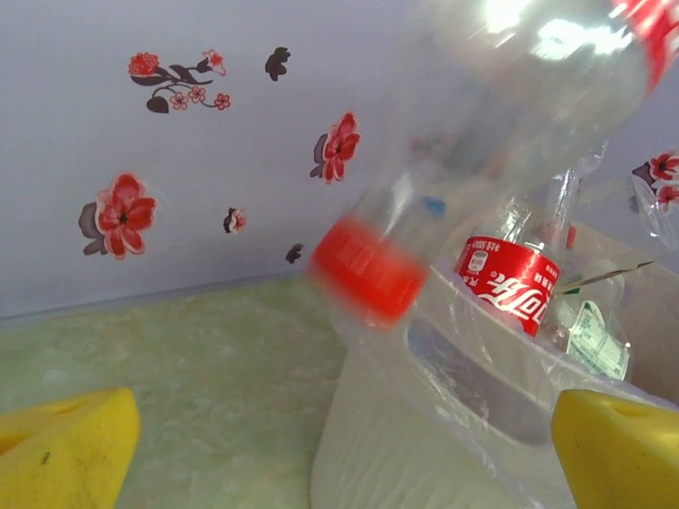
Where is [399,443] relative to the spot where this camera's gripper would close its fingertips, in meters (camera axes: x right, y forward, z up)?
(0.041, 0.195, -0.103)

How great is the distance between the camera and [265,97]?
0.550 meters

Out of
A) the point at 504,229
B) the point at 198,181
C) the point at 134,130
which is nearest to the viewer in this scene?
the point at 504,229

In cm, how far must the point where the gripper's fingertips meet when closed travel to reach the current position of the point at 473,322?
12.7

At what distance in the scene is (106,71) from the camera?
427mm

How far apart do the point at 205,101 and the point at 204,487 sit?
421mm

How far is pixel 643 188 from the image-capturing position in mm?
618

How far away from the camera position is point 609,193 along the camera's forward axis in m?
0.653

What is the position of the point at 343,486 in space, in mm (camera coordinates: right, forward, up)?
(3, 359, -201)

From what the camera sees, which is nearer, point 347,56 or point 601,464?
point 601,464

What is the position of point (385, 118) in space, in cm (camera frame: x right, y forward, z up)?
(7.7, 70.0, 22.9)

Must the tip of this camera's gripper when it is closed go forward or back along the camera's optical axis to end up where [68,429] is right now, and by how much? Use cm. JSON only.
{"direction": "back", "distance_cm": 2.7}

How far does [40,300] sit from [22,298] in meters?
0.019

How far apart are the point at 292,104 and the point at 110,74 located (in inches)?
9.03

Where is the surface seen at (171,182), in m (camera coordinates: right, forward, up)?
(-0.216, 0.532, 0.091)

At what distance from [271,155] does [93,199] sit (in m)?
0.236

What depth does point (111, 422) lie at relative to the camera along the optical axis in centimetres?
8.2

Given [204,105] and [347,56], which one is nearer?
[204,105]

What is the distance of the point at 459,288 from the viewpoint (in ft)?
0.690

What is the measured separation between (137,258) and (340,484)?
1.276 feet

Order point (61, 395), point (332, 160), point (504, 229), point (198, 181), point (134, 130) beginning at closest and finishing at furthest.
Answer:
point (504, 229), point (61, 395), point (134, 130), point (198, 181), point (332, 160)

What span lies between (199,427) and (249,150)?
14.04 inches

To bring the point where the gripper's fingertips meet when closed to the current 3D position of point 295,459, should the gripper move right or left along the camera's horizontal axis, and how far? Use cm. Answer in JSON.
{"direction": "left", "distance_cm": 4.7}

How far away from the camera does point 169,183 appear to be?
1.746 ft

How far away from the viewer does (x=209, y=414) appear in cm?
44.7

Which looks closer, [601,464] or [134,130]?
[601,464]

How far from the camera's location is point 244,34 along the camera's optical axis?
491mm
